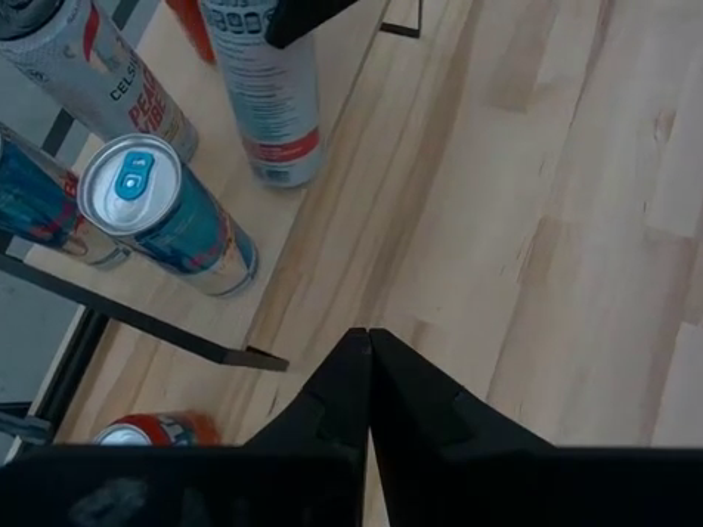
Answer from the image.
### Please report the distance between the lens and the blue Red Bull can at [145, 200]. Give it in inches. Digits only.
8.6

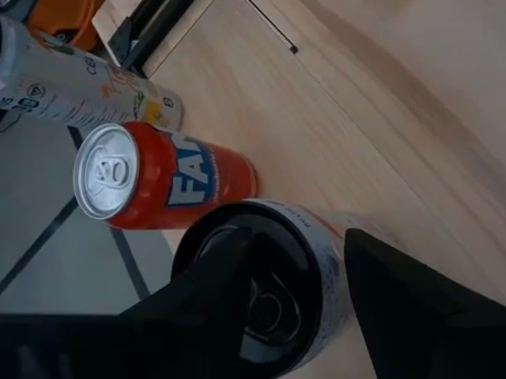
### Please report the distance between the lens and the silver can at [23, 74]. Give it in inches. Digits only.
8.4

